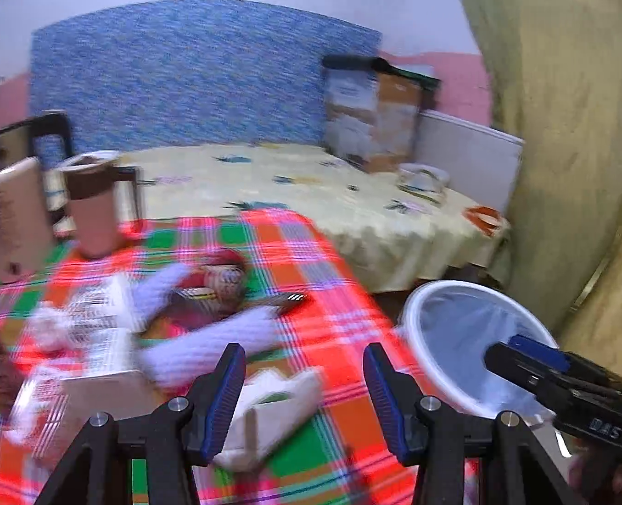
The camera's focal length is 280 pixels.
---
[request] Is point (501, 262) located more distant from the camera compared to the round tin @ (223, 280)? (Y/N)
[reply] Y.
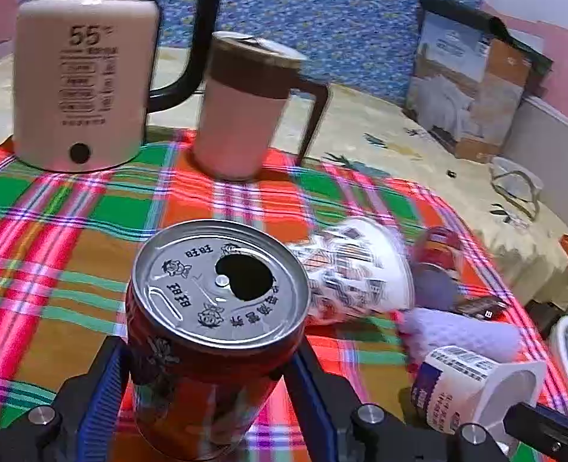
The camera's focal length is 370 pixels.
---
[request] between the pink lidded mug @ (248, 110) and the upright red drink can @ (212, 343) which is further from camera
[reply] Measured from the camera, the farther of the pink lidded mug @ (248, 110) and the upright red drink can @ (212, 343) is the pink lidded mug.
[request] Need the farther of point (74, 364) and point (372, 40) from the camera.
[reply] Of point (74, 364) and point (372, 40), the more distant from the viewpoint is point (372, 40).
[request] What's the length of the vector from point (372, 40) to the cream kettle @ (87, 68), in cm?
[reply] The actual distance between point (372, 40) and the cream kettle @ (87, 68) is close to 142.7 centimeters.
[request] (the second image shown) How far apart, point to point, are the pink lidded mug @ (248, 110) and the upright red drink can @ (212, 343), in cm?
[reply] The distance from the pink lidded mug @ (248, 110) to the upright red drink can @ (212, 343) is 27.5 centimeters.
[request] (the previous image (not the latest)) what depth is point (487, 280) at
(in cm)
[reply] Along the camera's viewing axis, point (487, 280) is 103.6 centimeters out.
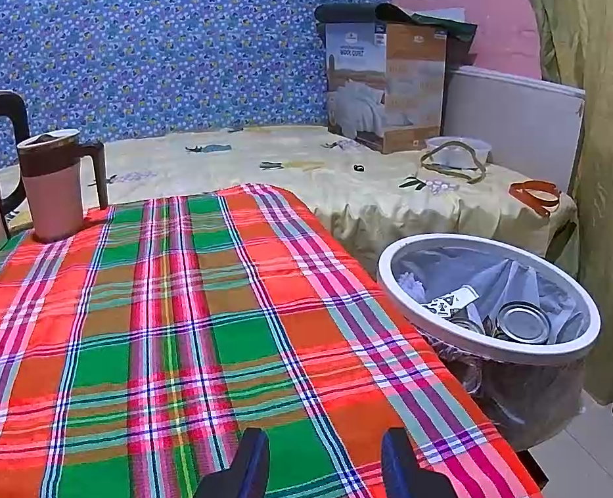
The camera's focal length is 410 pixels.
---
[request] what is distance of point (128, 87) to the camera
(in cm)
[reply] Point (128, 87) has a depth from the camera of 137.3 centimeters.
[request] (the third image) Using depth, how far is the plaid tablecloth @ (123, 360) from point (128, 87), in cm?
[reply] Between the plaid tablecloth @ (123, 360) and point (128, 87), the distance is 143.7 centimeters.
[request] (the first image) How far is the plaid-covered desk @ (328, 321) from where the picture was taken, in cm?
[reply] The plaid-covered desk @ (328, 321) is at a depth of 27.6 centimeters.
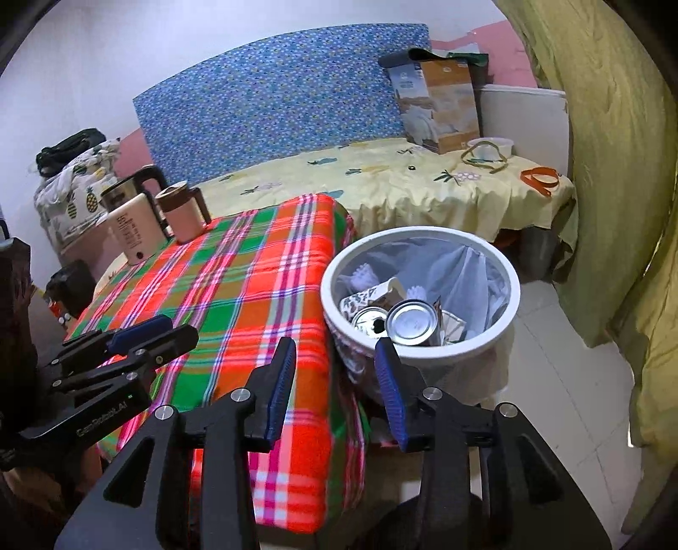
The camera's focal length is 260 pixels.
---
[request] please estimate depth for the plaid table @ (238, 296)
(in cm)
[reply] In this image, the depth of the plaid table @ (238, 296) is roughly 33.6 centimeters.
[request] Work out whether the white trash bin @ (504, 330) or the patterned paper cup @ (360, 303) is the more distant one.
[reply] Of the white trash bin @ (504, 330) and the patterned paper cup @ (360, 303), the more distant from the viewpoint is the patterned paper cup.
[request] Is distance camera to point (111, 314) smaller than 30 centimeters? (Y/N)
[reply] N.
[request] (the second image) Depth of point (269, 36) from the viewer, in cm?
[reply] Along the camera's viewing axis, point (269, 36) is 129.2 centimeters out.
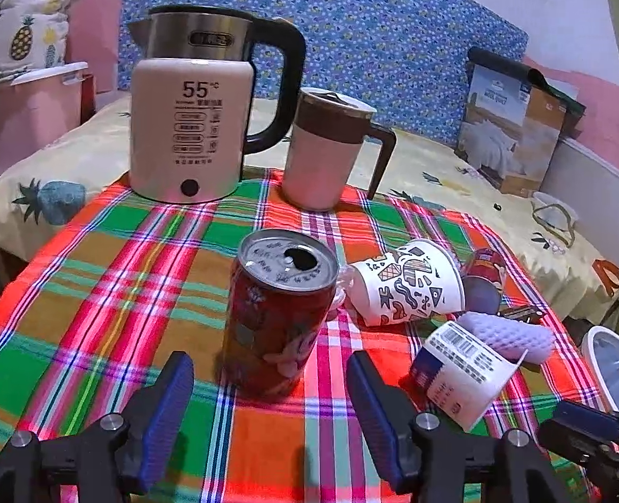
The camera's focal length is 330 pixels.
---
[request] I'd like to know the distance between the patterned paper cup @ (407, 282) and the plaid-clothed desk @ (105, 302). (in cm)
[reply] The segment joining the patterned paper cup @ (407, 282) and the plaid-clothed desk @ (105, 302) has a length of 21.9 centimeters.
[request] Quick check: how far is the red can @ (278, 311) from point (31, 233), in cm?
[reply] A string stretched from the red can @ (278, 311) to point (31, 233) would measure 58.6 centimeters.
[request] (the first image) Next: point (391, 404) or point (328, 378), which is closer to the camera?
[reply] Between point (328, 378) and point (391, 404), the nearer to the camera turns out to be point (391, 404).
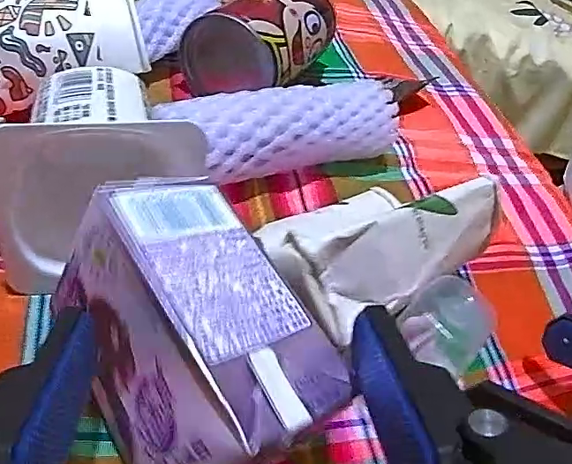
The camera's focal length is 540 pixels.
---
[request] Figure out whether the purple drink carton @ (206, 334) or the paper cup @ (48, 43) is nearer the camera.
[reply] Of the paper cup @ (48, 43) and the purple drink carton @ (206, 334), the lower depth value goes to the purple drink carton.
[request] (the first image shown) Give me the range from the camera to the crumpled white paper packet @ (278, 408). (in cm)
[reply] The crumpled white paper packet @ (278, 408) has a depth from the camera of 14.6 centimeters.
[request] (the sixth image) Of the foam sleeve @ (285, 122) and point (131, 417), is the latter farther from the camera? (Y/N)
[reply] N.
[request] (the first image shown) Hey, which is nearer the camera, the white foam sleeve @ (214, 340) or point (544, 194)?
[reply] Of the white foam sleeve @ (214, 340) and point (544, 194), nearest the camera position is the white foam sleeve @ (214, 340).
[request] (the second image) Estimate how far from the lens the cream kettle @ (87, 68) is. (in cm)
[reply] Seen from the camera, the cream kettle @ (87, 68) lies at a depth of 24.7 centimeters.
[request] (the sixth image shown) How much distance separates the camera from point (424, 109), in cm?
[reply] Point (424, 109) has a depth from the camera of 30.5 centimeters.
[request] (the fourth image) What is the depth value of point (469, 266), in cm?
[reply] The camera depth at point (469, 266) is 34.1 centimeters.
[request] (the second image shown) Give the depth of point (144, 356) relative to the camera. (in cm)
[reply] Relative to the camera, point (144, 356) sits at a depth of 9.0 centimeters.
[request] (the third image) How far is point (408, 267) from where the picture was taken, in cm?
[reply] The camera depth at point (408, 267) is 46.4 centimeters.
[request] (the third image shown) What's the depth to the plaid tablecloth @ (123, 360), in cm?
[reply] The distance from the camera to the plaid tablecloth @ (123, 360) is 26.0 centimeters.
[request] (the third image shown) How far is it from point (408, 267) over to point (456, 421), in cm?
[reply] Measured point to point, point (408, 267) and point (456, 421) are 26.1 centimeters apart.
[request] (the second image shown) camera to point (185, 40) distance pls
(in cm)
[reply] Relative to the camera, point (185, 40) sits at a depth of 122.4 centimeters.
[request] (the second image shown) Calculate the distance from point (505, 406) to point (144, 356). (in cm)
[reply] Between point (505, 406) and point (144, 356), the distance is 16.8 centimeters.
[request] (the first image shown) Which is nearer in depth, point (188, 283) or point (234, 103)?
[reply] In the comparison between point (188, 283) and point (234, 103), the closer to the camera is point (188, 283).
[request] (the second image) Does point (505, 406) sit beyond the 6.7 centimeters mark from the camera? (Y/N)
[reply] Y.
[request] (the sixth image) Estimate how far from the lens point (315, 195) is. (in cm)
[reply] The distance between the lens and point (315, 195) is 23.1 centimeters.
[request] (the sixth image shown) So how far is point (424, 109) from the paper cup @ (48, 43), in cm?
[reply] In the real scene, point (424, 109) and the paper cup @ (48, 43) are separated by 20.9 centimeters, point to point.
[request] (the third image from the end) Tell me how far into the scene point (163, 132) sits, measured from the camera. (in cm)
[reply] Point (163, 132) has a depth from the camera of 124.0 centimeters.
